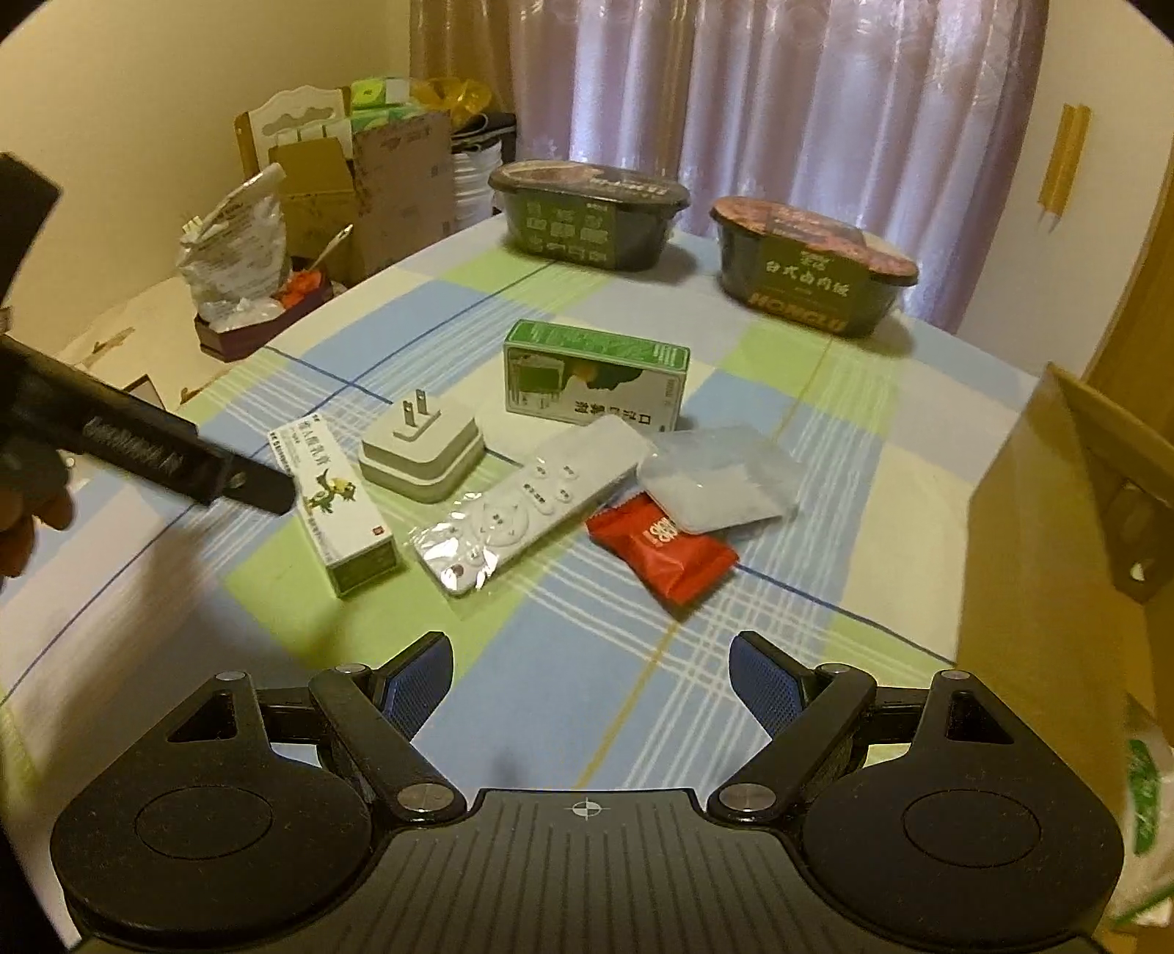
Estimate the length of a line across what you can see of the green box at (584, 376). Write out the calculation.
Physical size: about 11.3 cm
Edge pixels: (504, 363), (683, 392)
Size in the image = sqrt((683 - 504)^2 + (392 - 363)^2) = 181 px
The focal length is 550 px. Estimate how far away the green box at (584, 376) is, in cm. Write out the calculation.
Depth = focal length * physical size / size in the image = 550 * 11.3 / 181 = 34.3 cm
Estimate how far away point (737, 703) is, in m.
0.23
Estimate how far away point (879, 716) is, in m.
0.08
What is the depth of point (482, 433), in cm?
33.2
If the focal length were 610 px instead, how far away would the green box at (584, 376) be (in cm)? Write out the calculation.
Depth = focal length * physical size / size in the image = 610 * 11.3 / 181 = 38.1 cm
